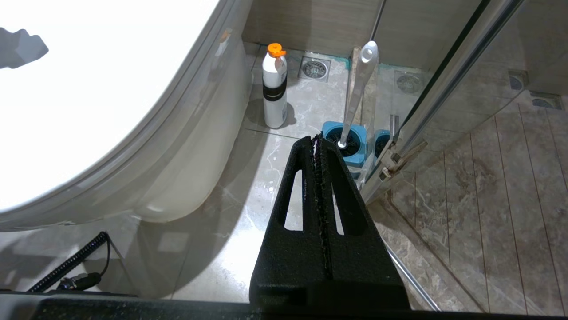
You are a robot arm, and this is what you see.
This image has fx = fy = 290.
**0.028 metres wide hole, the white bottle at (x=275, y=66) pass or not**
Nope

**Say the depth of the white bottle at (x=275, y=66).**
63.5 centimetres

